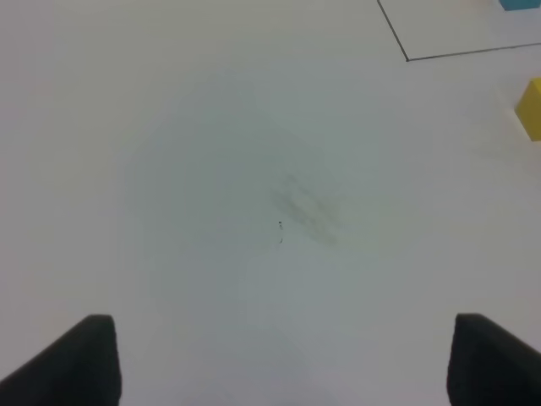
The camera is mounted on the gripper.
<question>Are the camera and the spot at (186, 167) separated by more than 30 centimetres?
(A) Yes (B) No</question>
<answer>A</answer>
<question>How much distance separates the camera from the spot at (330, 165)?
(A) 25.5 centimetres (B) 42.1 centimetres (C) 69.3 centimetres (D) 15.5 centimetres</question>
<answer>B</answer>
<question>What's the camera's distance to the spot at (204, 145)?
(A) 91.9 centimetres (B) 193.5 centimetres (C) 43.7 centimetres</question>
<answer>C</answer>
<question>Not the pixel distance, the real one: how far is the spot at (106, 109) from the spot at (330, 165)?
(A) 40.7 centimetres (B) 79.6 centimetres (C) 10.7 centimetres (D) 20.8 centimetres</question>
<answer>D</answer>
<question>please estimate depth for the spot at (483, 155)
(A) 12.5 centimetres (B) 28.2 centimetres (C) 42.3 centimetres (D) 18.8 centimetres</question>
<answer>C</answer>
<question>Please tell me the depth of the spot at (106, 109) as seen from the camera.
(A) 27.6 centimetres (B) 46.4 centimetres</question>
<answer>B</answer>
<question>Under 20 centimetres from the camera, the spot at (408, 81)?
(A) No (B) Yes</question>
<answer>A</answer>
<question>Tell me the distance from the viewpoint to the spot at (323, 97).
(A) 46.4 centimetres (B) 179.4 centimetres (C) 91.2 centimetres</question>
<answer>A</answer>
